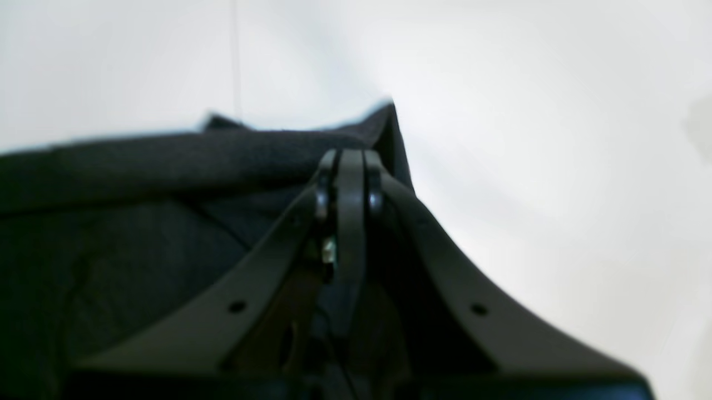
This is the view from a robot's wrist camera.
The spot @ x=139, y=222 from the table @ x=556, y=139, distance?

27.4 cm

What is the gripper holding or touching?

The gripper's fingertips are touching a piece of dark fabric.

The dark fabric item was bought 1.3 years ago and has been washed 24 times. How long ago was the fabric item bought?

It was bought 1.3 years ago.

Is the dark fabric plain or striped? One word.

Plain

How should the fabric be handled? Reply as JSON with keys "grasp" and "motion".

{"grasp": "pinch an edge or fold", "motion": "lift slowly without snagging"}

